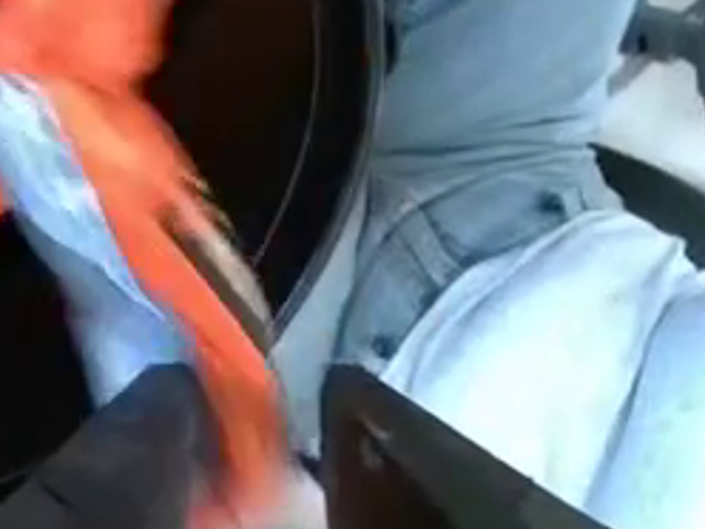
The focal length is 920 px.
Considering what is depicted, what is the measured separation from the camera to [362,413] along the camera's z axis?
0.09m

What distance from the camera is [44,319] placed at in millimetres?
207

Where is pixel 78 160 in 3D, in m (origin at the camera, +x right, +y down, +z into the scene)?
(-0.029, -0.011, 0.093)

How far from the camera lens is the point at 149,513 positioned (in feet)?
0.22

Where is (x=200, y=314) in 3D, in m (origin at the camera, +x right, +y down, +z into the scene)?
(-0.017, 0.005, 0.101)

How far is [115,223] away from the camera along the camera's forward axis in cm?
9.6

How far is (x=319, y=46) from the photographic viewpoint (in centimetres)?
16.4

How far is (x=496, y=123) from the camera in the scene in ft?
2.38

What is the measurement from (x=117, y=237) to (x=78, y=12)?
24 millimetres

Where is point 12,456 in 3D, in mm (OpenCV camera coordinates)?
(-72, 41, 186)

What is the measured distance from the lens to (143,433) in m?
0.08

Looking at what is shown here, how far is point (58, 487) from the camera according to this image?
0.230 feet

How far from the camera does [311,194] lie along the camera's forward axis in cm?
18.0
